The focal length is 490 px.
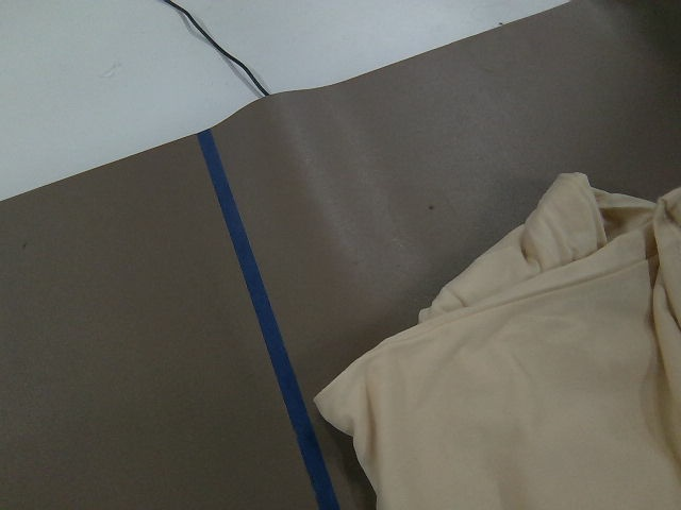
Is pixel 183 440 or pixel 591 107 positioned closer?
pixel 183 440

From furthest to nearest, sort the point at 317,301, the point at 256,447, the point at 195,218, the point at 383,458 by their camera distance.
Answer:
the point at 195,218 > the point at 317,301 > the point at 256,447 > the point at 383,458

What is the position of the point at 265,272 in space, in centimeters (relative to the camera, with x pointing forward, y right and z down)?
(30.6, -4.7, 0.9)

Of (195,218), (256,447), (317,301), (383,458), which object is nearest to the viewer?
(383,458)

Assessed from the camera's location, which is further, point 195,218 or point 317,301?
point 195,218

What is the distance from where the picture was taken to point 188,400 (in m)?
0.28

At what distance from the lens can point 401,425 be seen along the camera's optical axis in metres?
0.26

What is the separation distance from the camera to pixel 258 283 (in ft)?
1.00

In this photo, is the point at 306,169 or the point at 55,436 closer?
the point at 55,436

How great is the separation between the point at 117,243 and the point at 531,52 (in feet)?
1.03

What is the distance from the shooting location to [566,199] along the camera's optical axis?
28.8 cm

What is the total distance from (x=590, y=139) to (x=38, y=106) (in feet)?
1.65

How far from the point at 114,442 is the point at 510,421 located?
21.8 cm

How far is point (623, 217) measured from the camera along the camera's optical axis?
0.30 metres

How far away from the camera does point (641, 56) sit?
0.35 m

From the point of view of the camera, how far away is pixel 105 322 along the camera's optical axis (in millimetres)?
301

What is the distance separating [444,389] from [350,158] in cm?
16.0

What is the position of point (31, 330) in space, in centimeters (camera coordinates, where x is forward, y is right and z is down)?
(30.2, -18.9, 4.5)

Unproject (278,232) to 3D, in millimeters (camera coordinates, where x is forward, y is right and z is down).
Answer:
(316, -40, -16)

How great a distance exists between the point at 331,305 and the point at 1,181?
37.1 cm

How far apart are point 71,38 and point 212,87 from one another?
0.18m

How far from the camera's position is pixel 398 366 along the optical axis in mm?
262

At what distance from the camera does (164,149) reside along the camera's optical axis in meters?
0.34
